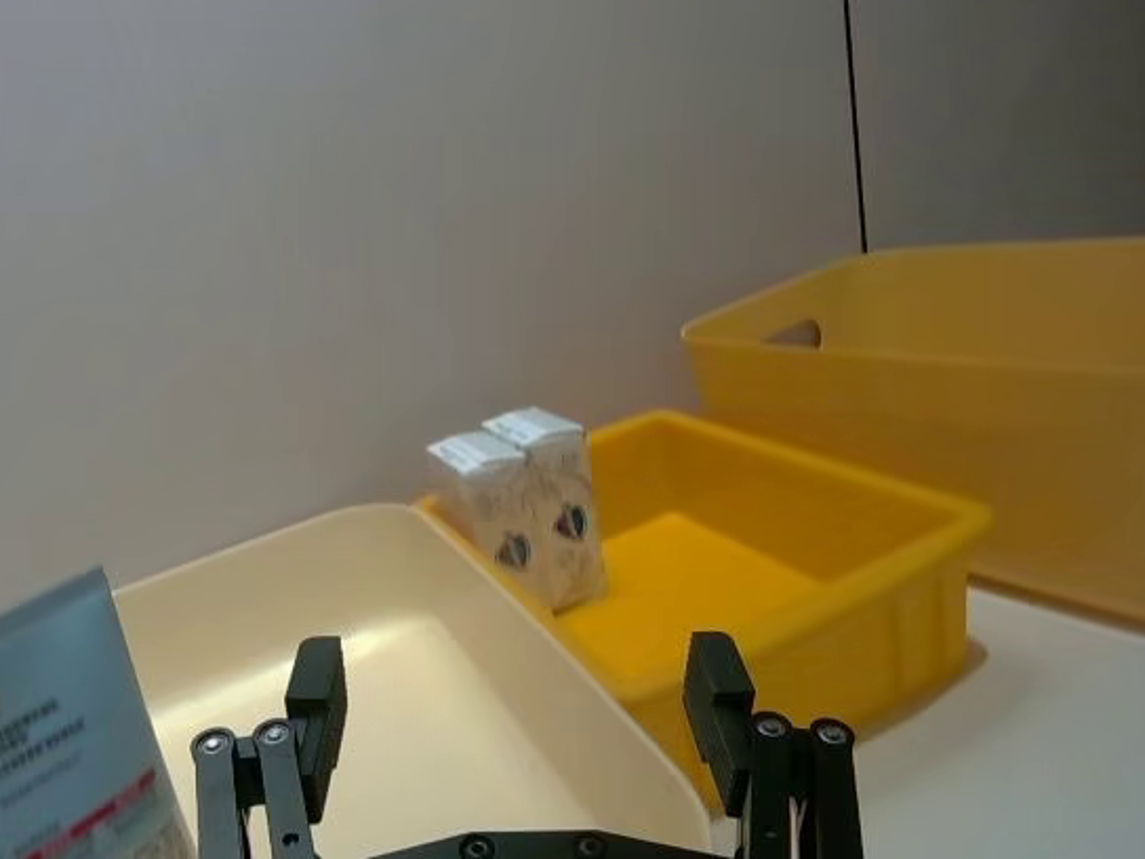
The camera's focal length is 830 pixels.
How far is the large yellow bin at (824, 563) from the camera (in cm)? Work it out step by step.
Real span: about 18.2 cm
Edges: (609, 582), (941, 684)
Span in pixels = sqrt((941 - 609)^2 + (684 - 582)^2) = 347 px
Depth = focal length * real span / span in pixels = 830 * 18.2 / 347 = 43.5 cm
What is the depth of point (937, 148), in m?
0.586
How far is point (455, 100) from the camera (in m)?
0.447
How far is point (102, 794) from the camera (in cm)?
19.7
